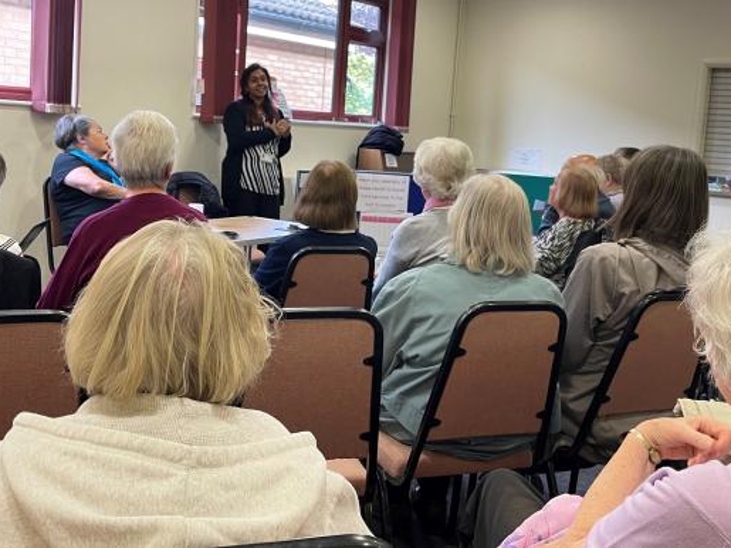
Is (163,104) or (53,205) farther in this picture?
(163,104)

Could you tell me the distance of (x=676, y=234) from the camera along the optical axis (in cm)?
293

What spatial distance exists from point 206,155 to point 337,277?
3948 mm

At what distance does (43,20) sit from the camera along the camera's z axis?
5737mm

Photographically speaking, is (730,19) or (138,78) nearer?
(138,78)

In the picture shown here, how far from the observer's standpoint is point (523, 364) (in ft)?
8.26

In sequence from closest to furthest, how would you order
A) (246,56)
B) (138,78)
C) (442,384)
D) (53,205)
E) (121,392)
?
(121,392) → (442,384) → (53,205) → (138,78) → (246,56)

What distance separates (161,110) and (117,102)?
17.2 inches

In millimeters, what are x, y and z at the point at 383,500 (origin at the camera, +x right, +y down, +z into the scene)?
(48, 590, 2500)

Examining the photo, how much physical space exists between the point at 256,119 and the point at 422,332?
14.6 feet

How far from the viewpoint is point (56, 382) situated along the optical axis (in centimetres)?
202

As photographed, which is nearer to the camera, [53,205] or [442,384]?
[442,384]

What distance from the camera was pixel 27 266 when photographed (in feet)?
8.44

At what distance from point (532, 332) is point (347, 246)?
47.9 inches

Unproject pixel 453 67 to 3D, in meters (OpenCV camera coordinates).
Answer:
(0.91, -2.14, 9.93)

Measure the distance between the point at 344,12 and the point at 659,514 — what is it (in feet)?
25.7

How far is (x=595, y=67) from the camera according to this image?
9.15 meters

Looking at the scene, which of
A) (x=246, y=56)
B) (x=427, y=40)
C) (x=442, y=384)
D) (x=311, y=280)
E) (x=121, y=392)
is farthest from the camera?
(x=427, y=40)

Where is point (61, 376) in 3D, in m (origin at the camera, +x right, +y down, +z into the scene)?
(-0.64, 0.22, 2.02)

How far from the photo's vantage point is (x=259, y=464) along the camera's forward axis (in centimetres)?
116

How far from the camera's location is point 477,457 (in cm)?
264

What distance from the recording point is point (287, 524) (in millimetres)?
1137

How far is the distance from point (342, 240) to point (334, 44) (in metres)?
5.36
